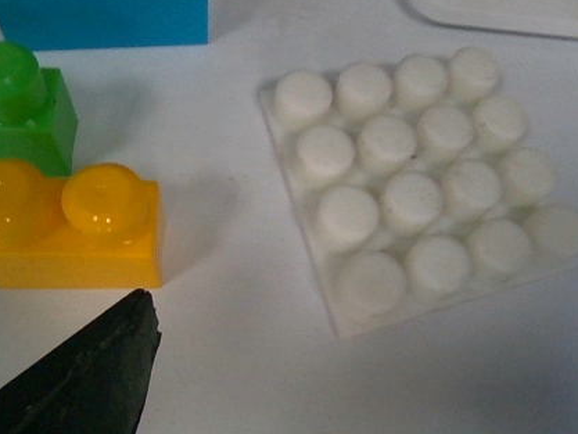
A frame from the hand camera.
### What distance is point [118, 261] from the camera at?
Approximately 20.0 cm.

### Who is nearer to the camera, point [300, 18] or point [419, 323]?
Closer: point [419, 323]

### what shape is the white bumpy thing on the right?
It's a flat, roughly square sheet with a grid of round raised bumps.

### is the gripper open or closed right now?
can't tell, only one dark finger-like tip is visible

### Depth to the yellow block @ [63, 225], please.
I'd say 19.3 cm.

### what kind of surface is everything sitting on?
a plain, light-coloured flat surface

